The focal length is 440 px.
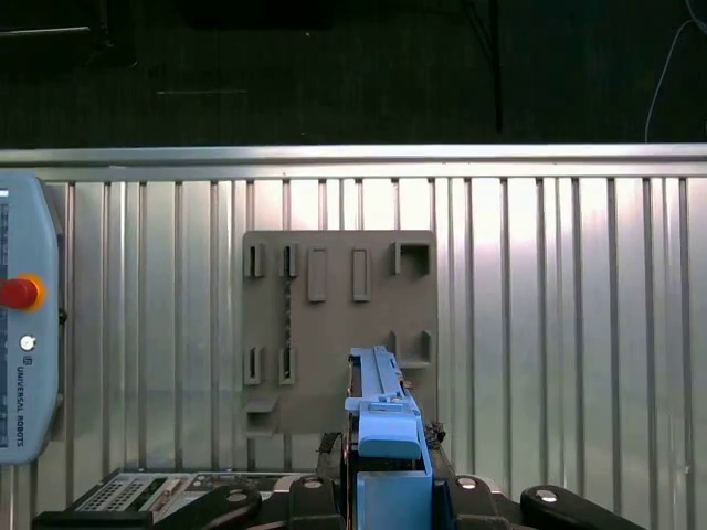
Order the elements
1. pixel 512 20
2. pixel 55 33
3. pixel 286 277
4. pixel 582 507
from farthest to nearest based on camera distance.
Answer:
1. pixel 512 20
2. pixel 55 33
3. pixel 286 277
4. pixel 582 507

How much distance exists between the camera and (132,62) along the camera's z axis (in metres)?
1.299

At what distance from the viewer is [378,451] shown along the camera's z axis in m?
0.129

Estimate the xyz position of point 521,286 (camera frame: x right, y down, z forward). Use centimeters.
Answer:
(18.5, 1.7, 47.7)

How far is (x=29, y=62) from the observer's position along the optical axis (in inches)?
51.12

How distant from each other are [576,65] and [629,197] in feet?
3.459

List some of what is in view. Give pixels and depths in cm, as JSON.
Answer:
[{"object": "disk", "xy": [381, 403], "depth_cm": 15.2}, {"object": "teach pendant", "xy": [17, 332], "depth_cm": 43.3}, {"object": "grey fixture plate", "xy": [333, 320], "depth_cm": 46.4}]

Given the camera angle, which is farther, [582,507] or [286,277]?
[286,277]

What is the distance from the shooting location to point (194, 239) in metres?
0.475

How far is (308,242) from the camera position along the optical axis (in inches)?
18.35

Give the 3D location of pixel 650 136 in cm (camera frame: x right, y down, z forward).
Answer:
(90.5, -41.0, 131.6)

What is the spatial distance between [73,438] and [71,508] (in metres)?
0.104

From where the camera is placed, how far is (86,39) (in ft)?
4.052

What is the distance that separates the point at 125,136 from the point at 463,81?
1.023 meters

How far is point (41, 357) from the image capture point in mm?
430

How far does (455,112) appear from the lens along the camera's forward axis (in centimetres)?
129.9

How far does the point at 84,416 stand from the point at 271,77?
1.110 meters
